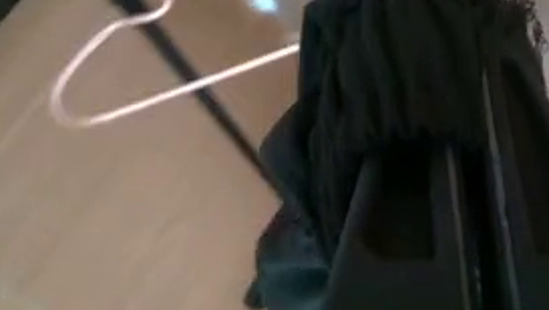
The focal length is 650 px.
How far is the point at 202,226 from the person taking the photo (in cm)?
149.5

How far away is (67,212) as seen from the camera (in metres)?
1.61

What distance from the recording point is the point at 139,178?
1592 millimetres

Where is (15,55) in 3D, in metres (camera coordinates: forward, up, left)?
(1.866, 0.269, 0.667)

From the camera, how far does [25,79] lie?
1.82 metres

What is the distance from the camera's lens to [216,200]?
1.51 m

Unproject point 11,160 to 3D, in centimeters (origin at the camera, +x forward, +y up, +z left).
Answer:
(171.9, -0.4, 61.0)

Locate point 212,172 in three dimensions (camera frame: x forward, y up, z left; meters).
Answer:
(1.542, -0.035, 0.129)

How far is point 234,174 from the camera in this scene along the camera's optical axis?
1522mm

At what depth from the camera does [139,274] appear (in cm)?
149.2

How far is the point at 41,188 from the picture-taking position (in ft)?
5.45

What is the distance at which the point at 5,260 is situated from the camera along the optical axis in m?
1.60
